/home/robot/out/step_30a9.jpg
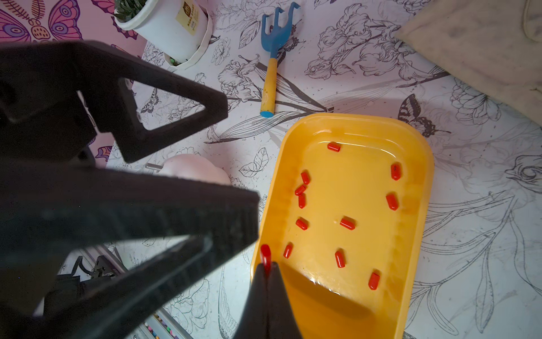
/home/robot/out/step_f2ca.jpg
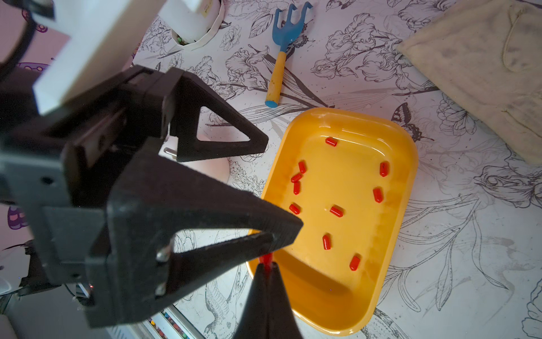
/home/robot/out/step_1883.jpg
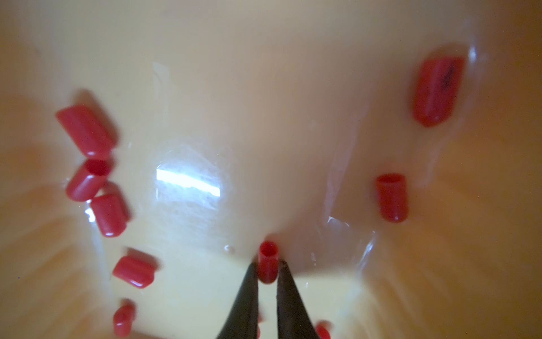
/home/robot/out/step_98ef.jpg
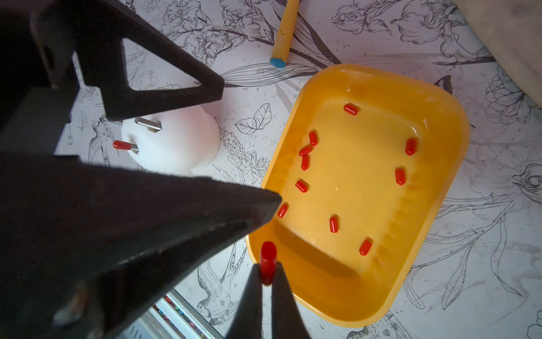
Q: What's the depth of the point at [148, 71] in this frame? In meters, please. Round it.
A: approximately 0.39 meters
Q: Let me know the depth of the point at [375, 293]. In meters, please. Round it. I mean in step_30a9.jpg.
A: approximately 0.23 meters
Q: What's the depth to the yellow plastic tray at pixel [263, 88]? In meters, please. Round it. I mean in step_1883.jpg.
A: approximately 0.06 meters
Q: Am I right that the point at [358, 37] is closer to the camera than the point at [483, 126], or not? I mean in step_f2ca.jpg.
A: no
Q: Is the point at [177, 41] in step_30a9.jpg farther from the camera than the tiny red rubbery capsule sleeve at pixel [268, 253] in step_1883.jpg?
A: yes
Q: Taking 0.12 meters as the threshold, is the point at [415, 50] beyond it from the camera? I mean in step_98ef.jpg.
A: yes
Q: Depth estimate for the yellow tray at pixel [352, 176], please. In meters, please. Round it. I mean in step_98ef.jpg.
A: approximately 0.26 meters
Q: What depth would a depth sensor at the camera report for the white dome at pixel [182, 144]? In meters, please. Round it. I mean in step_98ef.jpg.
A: approximately 0.25 meters
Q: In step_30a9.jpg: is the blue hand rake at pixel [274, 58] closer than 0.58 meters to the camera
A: yes
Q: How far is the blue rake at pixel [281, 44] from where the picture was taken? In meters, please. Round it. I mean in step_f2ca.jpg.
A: approximately 0.38 meters
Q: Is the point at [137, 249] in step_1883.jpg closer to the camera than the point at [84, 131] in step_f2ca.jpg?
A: no
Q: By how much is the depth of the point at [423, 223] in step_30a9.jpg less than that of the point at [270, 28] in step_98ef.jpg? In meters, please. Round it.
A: 0.13 meters
